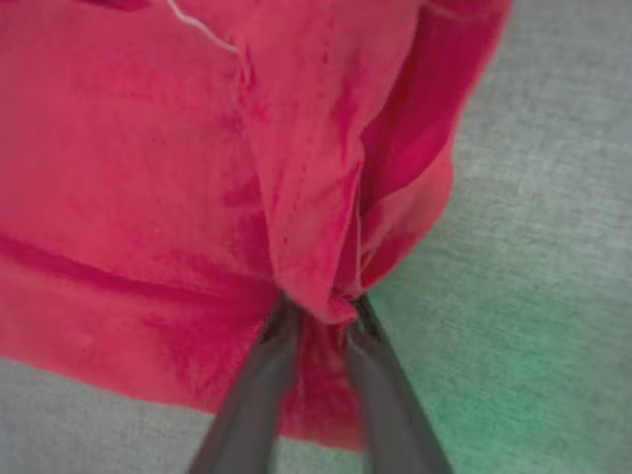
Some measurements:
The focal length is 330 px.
### Which is the more faraway one, point x=427, y=163 or point x=48, y=378?
point x=48, y=378

### depth of point x=185, y=424
Give it in millimeters.
103 mm

### Please determine how far apart point x=48, y=378 and point x=505, y=100 are. Give it in millimeters.
169 mm

### Compared with the garment located at x=89, y=165, is point x=70, y=404 closer to the camera?
no

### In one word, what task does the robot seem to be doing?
folding

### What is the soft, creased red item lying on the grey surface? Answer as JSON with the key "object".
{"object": "cloth"}

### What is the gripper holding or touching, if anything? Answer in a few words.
a fold of red fabric

